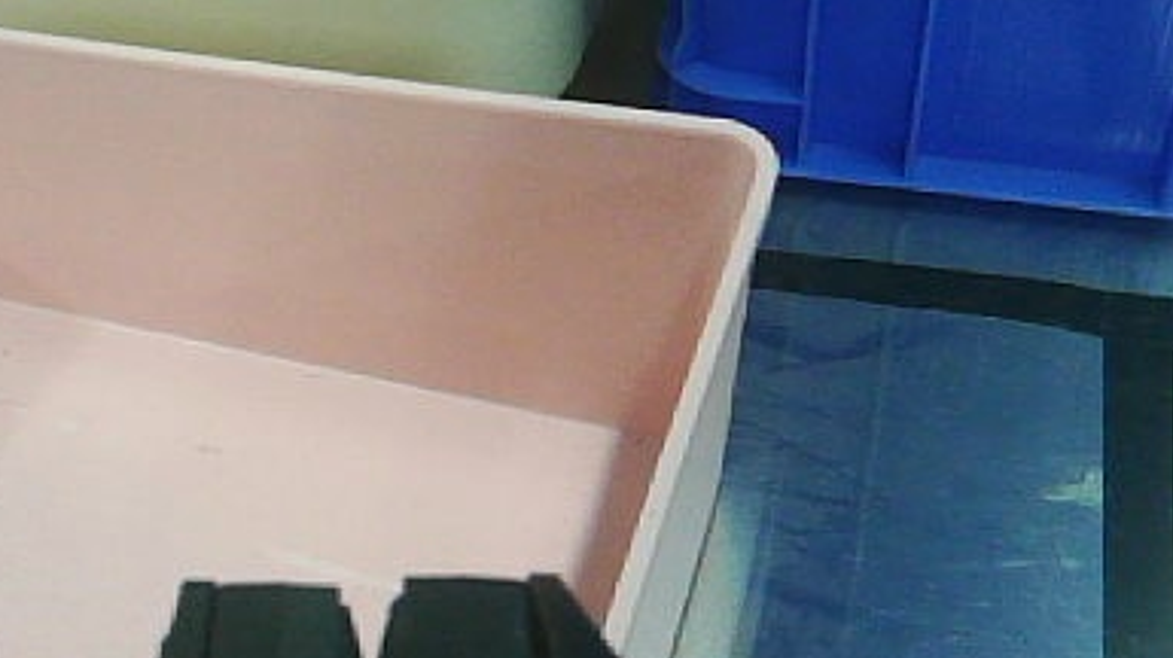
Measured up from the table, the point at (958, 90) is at 1.7 in.
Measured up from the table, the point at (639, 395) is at 0.8 in.
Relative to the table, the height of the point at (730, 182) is 3.7 in.
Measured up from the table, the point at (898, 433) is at 0.0 in.
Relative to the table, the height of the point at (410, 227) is 2.5 in.
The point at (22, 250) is 1.2 in above the table.
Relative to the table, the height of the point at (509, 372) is 0.8 in.
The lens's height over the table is 12.2 in.
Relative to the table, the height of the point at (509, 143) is 3.7 in.
